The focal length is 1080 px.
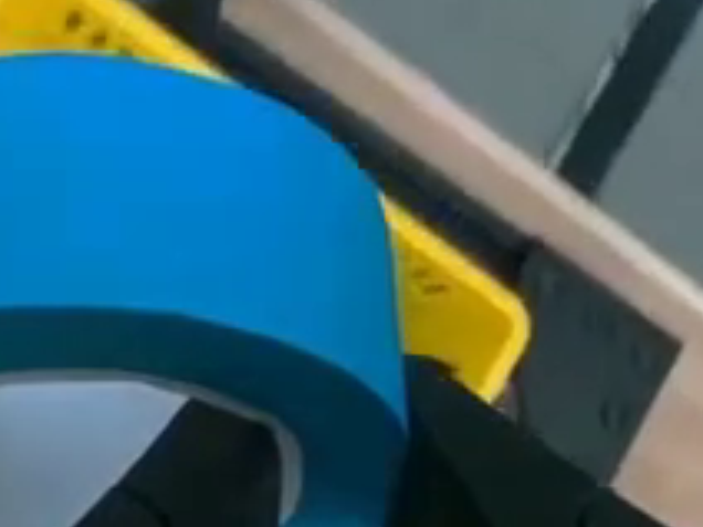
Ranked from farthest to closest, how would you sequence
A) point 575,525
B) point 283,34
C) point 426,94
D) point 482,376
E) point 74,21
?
point 426,94 → point 283,34 → point 482,376 → point 74,21 → point 575,525

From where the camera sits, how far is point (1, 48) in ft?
0.747

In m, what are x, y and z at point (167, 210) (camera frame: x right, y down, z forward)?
(-0.014, -0.004, 0.078)

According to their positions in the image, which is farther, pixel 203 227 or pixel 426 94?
pixel 426 94

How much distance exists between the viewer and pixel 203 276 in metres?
0.077

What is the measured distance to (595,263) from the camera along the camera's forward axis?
34.3cm

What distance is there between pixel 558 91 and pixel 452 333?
1108 millimetres

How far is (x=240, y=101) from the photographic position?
8.7cm

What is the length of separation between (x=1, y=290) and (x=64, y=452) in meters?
0.050

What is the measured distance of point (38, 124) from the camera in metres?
0.079

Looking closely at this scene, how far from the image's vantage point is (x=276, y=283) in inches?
3.19

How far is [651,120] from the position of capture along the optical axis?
139.6 cm

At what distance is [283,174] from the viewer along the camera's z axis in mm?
87

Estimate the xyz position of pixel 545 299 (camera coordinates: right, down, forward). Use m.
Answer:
(0.054, 0.010, 0.315)

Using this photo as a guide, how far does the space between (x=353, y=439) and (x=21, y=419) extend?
0.045 meters

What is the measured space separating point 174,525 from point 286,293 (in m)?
0.020

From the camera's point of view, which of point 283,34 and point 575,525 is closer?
point 575,525
